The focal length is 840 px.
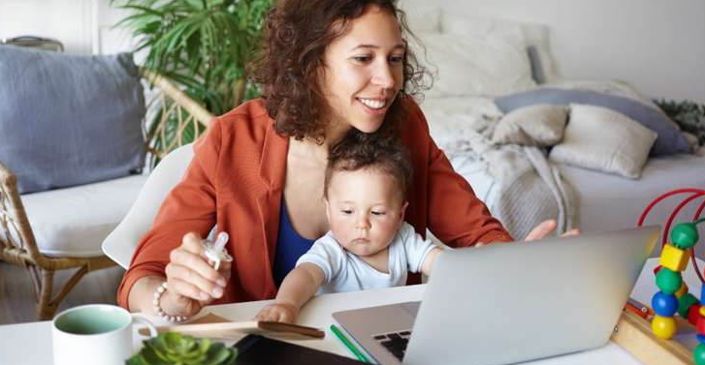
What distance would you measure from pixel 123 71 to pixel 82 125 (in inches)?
11.7

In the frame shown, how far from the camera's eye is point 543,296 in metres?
1.02

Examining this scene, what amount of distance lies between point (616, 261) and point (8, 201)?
77.6 inches

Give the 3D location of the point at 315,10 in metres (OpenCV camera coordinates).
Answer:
(-0.06, -0.30, 1.46)

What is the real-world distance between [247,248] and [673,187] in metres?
2.12

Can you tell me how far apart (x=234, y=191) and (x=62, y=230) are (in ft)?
4.22

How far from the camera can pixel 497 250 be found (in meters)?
0.94

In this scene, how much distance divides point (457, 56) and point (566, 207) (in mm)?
1512

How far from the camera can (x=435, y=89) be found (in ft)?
13.4

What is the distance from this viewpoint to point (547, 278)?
3.27 ft

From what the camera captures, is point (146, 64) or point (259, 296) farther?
point (146, 64)

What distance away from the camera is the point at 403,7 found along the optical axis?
4.42 m

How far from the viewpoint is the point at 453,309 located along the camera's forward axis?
966mm

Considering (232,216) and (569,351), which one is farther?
(232,216)

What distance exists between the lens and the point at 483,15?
465 centimetres

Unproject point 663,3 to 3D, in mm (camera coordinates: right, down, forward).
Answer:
(1863, -1074, 4987)

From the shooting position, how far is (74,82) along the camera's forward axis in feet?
9.80

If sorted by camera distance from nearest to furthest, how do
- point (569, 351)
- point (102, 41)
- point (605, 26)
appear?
point (569, 351) < point (102, 41) < point (605, 26)

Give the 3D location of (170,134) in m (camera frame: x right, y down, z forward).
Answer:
(-0.74, -0.20, 3.39)

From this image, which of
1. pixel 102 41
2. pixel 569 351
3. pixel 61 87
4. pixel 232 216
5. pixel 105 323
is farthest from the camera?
pixel 102 41

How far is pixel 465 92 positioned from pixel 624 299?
3057 millimetres

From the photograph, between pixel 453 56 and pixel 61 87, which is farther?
pixel 453 56

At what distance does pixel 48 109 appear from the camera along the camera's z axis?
2.90 meters
